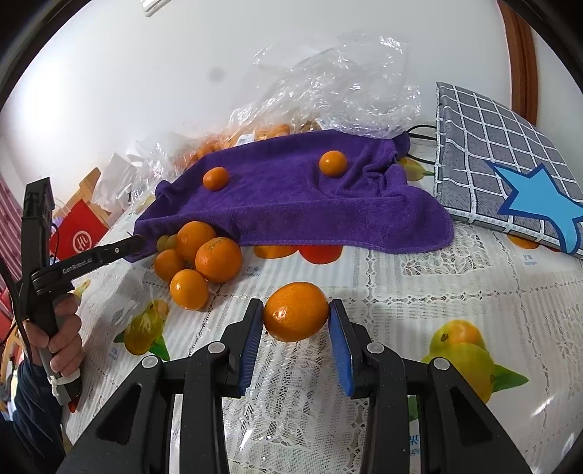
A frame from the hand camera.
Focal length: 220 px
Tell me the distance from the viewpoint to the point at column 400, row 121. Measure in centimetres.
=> 24.6 centimetres
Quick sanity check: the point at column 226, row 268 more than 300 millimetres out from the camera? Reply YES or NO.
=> NO
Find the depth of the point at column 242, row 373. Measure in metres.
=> 0.067 metres
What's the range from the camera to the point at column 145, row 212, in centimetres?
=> 27.4 centimetres
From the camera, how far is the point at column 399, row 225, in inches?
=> 6.0 inches
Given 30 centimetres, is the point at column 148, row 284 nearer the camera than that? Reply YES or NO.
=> YES
